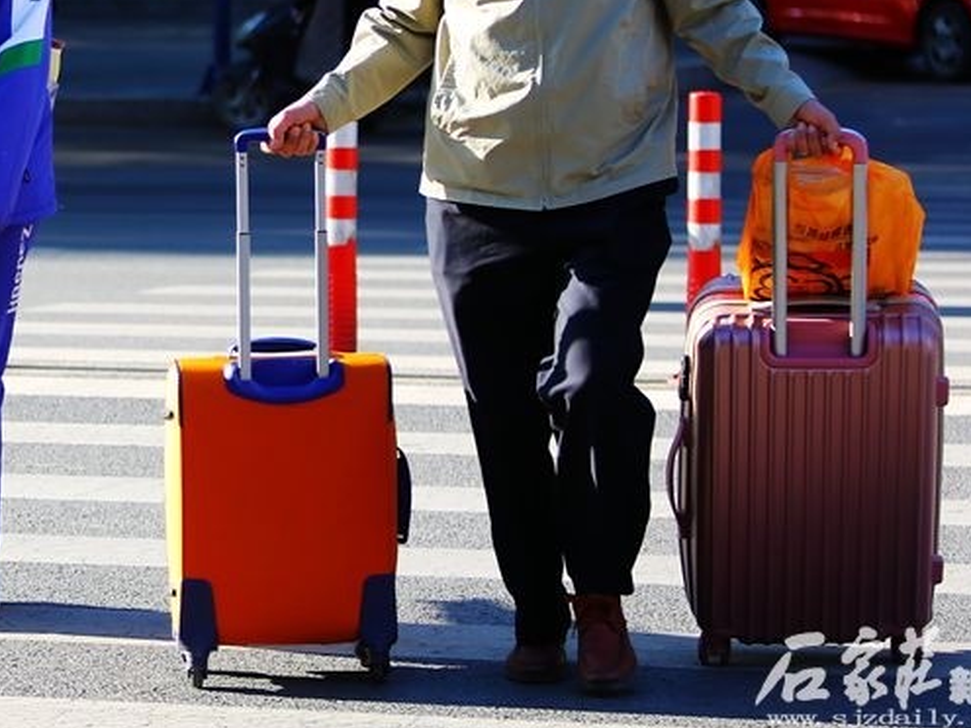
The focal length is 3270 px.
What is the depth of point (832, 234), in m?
6.391
